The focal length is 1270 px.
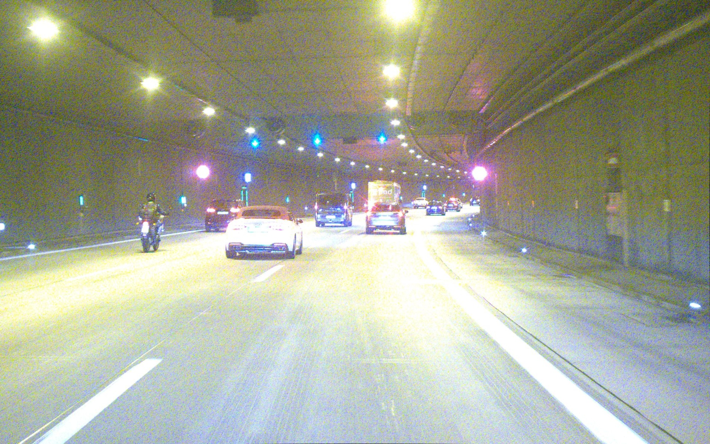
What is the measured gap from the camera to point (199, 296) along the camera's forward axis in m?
19.9

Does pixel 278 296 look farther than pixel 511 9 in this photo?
No

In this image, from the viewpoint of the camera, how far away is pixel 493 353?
12.8m

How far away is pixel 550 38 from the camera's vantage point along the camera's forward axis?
1144 inches

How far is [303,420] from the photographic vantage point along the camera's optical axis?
886 centimetres

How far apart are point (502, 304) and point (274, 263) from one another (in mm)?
11809

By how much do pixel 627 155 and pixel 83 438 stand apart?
776 inches

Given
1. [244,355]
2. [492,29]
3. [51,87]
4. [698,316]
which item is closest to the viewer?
[244,355]

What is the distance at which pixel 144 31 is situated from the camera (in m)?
25.8

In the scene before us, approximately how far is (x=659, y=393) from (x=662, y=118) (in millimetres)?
13531

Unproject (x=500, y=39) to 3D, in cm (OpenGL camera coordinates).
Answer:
(335, 403, -2880)

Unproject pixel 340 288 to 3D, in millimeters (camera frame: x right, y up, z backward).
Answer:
(-211, -1229, -22010)

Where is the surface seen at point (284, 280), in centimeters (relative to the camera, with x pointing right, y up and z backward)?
(-130, -120, -2422)

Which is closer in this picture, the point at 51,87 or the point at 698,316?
the point at 698,316

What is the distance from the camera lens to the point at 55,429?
847cm

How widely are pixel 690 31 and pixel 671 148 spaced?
10.8ft

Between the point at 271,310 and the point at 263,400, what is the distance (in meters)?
8.02

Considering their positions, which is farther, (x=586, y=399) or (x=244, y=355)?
(x=244, y=355)

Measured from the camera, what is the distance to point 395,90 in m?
42.2

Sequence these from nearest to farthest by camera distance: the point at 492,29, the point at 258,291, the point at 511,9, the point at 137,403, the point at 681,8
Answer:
the point at 137,403 → the point at 681,8 → the point at 258,291 → the point at 511,9 → the point at 492,29

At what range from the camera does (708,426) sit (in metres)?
8.84

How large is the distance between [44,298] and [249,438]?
11621 mm

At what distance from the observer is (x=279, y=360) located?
1220cm
